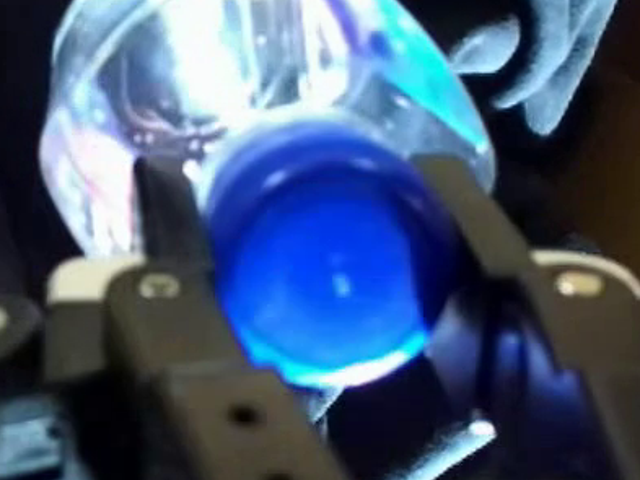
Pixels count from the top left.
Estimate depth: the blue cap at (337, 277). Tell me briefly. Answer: It's about 15.6 cm away.
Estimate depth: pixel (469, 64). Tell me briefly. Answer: It's about 38.2 cm away.
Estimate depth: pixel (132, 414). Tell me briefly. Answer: It's about 11.5 cm away.
